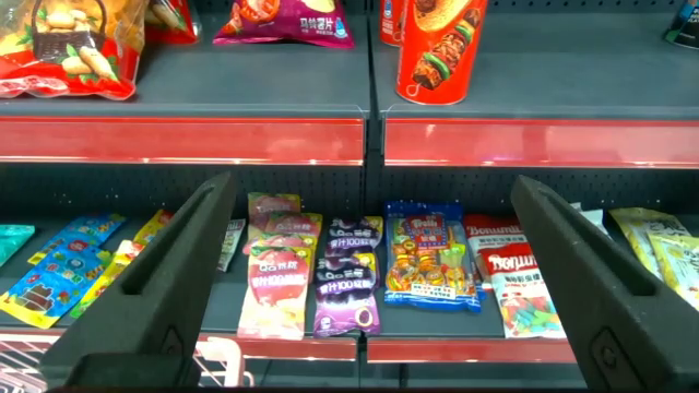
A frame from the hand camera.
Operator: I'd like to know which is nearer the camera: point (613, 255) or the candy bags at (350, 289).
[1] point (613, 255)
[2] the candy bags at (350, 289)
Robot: [1]
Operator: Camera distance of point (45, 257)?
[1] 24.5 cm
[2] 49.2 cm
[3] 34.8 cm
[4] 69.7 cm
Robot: [4]
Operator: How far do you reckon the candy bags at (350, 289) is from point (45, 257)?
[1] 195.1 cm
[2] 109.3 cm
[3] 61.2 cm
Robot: [3]
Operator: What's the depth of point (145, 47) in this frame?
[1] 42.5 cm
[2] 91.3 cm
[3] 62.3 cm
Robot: [1]
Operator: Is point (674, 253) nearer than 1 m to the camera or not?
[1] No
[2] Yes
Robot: [2]
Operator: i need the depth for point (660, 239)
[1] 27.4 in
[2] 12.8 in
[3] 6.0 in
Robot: [1]
